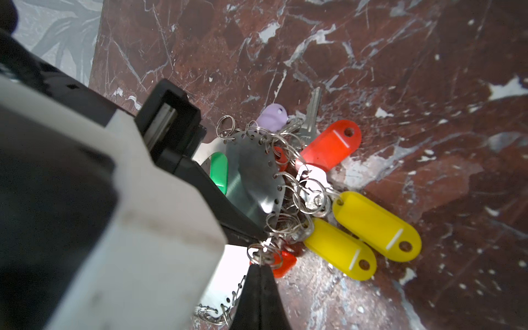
Query: Horizontal position check: is the lilac key right or left of the yellow tag at (391,236) in the image?
Result: left
Query: Is the width of the red tag at (338,141) small enough for fingers that open to 1 cm? Yes or no?
Result: no
Query: Which direction in the image, down or up, should the lilac key be moved toward the yellow tag at (391,236)?
Result: down
Query: The red tag at (338,141) doesn't move. Which direction in the frame, up or down, does the yellow tag at (391,236) have to travel to reach it?
Result: up
Query: Thinking about the lilac key, would the yellow tag at (391,236) need to go farther away from the camera or closer to the camera to end up in the same spot?
Result: farther
